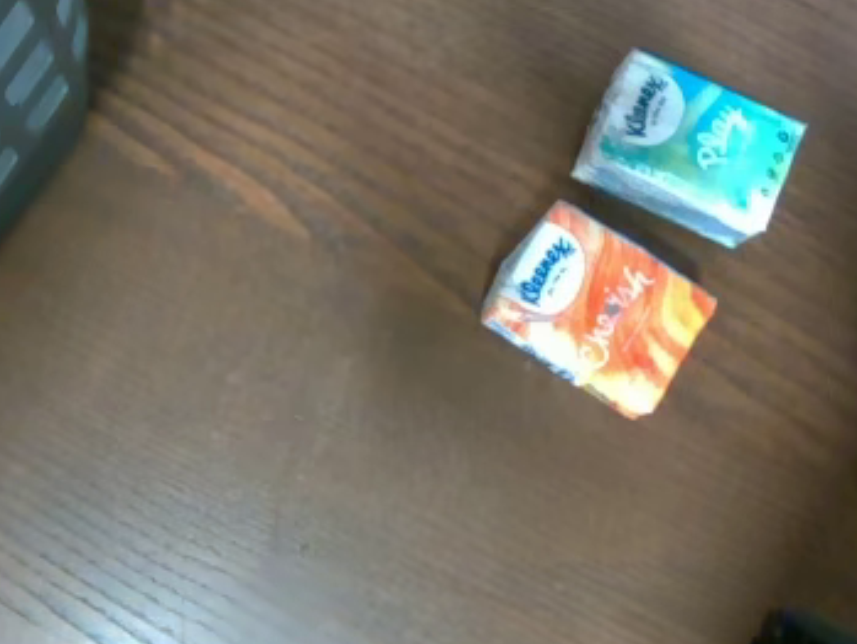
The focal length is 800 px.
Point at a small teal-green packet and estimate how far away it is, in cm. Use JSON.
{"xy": [688, 148], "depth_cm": 30.6}
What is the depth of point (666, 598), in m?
0.311
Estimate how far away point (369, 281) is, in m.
0.324
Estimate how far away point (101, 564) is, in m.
0.307
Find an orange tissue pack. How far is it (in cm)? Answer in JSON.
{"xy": [590, 306], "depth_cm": 29.8}
